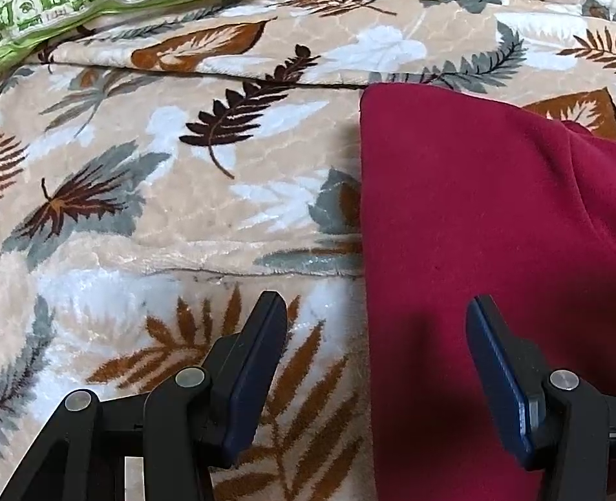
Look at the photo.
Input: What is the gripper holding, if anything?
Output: The gripper is open and isn't holding anything.
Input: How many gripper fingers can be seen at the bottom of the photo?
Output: Two fingers
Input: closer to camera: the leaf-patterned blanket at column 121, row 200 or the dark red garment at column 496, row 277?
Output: the dark red garment
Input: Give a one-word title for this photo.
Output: Fabrics
